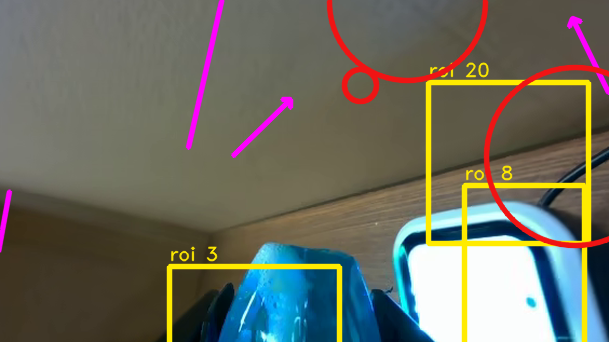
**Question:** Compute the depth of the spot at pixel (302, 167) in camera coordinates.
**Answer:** ~35.2cm.

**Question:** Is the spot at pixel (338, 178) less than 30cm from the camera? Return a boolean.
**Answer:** False

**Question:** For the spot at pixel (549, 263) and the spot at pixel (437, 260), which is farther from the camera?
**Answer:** The spot at pixel (437, 260).

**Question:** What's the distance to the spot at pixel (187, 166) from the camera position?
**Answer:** ~41.0cm.

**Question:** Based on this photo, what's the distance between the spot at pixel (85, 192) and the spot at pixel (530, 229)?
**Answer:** ~69.8cm.

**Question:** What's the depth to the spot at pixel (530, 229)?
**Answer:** ~13.6cm.

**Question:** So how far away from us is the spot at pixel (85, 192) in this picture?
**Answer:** ~63.2cm.

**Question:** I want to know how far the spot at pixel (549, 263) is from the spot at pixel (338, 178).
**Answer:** ~23.9cm.

